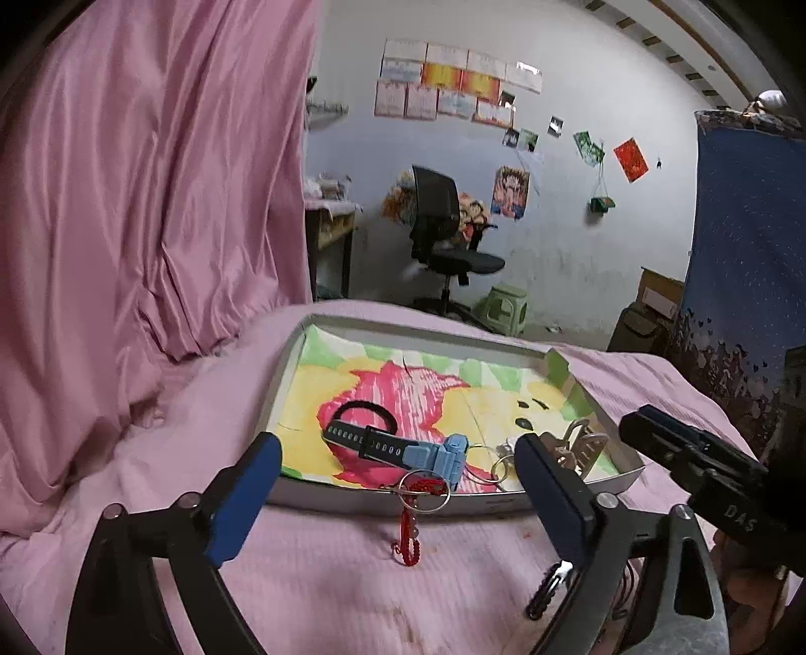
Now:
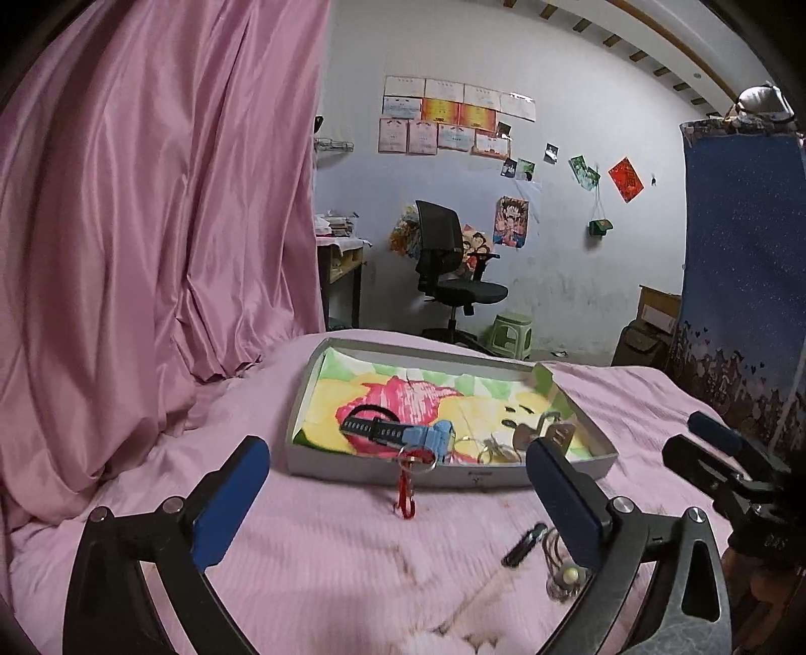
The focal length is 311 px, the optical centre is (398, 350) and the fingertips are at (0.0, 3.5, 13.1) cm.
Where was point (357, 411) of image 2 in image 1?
[345, 410]
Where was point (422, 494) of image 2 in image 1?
[427, 526]
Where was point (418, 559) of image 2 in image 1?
[426, 622]
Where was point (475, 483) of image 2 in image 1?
[491, 510]
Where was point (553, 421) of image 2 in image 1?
[581, 431]
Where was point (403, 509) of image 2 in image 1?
[404, 553]
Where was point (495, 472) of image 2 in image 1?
[516, 499]
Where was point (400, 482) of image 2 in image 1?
[401, 520]
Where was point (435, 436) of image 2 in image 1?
[447, 459]
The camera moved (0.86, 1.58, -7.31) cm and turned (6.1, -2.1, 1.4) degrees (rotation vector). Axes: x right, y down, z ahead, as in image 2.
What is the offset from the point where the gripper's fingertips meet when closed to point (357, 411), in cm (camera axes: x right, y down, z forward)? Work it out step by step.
In image 1: (345, 410)
Lens distortion: small
Corrected for the turn = (345, 410) rotated by (-6.1, 2.1, -1.4) degrees = (357, 446)
Disparity in y = 446 - 411 = 35 px
Pixels from centre = 446 - 350 = 96 px
Depth = (focal length · move down - pixels from centre · move ahead) / disparity = (311 · 1.58 - 96 · (-7.31)) / 35 = (491.38 - (-701.76)) / 35 = 1193.14 / 35 = 34.1 cm
Right of the camera = (x - centre x) · depth / focal length = (357 - 398) · 34.1 / 311 = -4.5 cm
Down from the camera = (y - centre y) · depth / focal length = (411 - 350) · 34.1 / 311 = 6.7 cm
Offset = (right, down, depth) - fingertips = (-4.5, 6.7, 34.1) - (0.0, 3.5, 13.1) = (-4.5, 3.2, 21.0) cm
Is that point where the fingertips would close? no
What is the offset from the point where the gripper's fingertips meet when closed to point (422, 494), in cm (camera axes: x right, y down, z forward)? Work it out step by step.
In image 1: (427, 526)
Lens distortion: too large to triangulate
Depth ≈ 24.2 cm
Right of the camera ≈ 2.1 cm
Down from the camera ≈ 12.1 cm
Offset = (right, down, depth) - fingertips = (2.1, 12.1, 24.2) - (0.0, 3.5, 13.1) = (2.1, 8.6, 11.1) cm
Is that point where the fingertips would close? no
